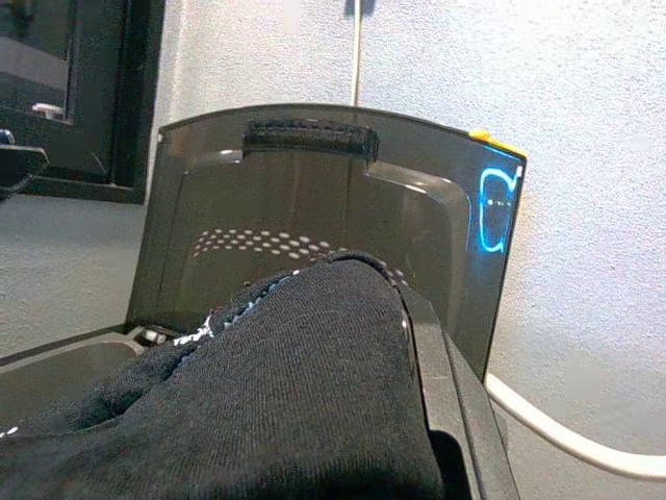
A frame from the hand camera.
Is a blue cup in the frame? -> no
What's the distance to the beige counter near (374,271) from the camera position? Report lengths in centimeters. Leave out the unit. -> beige counter not found
distance from the surface at (150,102) to the black fabric near (271,396)? Report lengths in centimeters. Leave out the unit. -> 73.2
